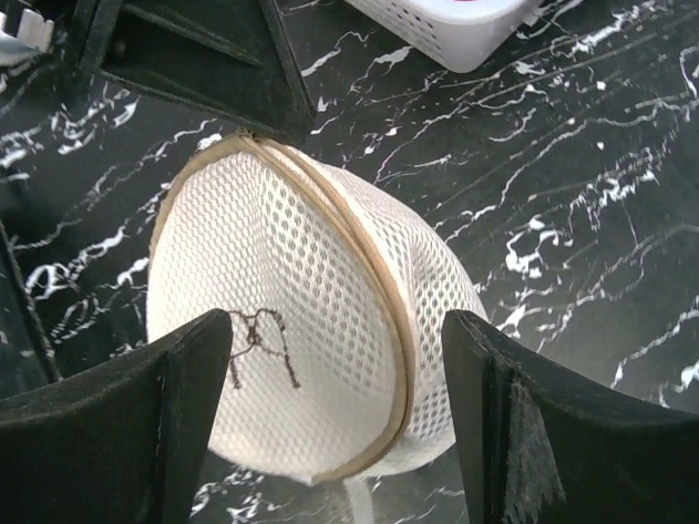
What's the left-right separation from the fingertips to the tan zip at (396, 314)? 2.1 centimeters to the right
How far does the hand have to reach forward to get level with the tan zip at (396, 314)? 1.7 centimeters
